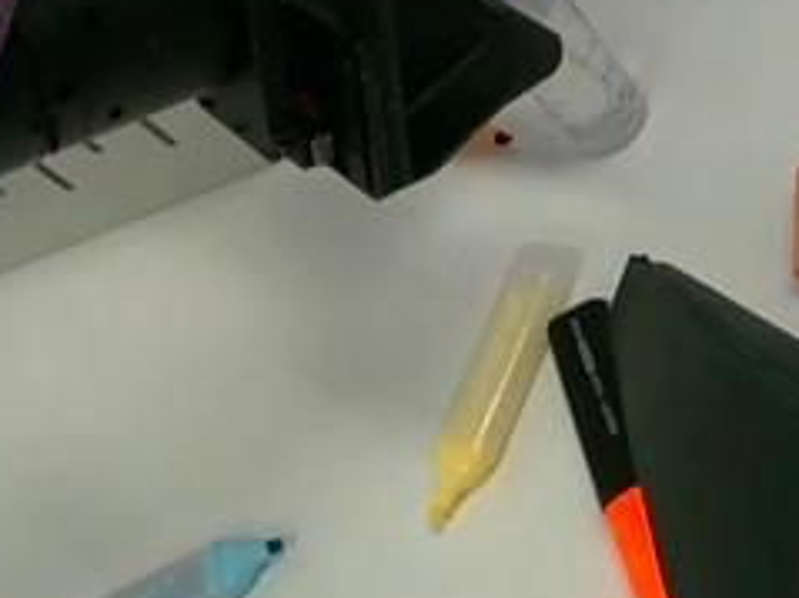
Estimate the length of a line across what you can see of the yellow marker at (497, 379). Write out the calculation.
True size: about 10.6 cm
Edges: (434, 527), (555, 244)
Apparent size = sqrt((555 - 434)^2 + (527 - 244)^2) = 308 px
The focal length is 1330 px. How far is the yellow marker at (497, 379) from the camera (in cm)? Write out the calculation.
Distance from the camera = focal length * true size / apparent size = 1330 * 10.6 / 308 = 45.8 cm
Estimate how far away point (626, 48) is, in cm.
50.7
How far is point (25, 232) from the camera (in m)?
0.647
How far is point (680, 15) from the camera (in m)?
0.499
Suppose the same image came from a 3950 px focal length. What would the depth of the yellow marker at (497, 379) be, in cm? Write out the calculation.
Distance from the camera = focal length * true size / apparent size = 3950 * 10.6 / 308 = 135.9 cm
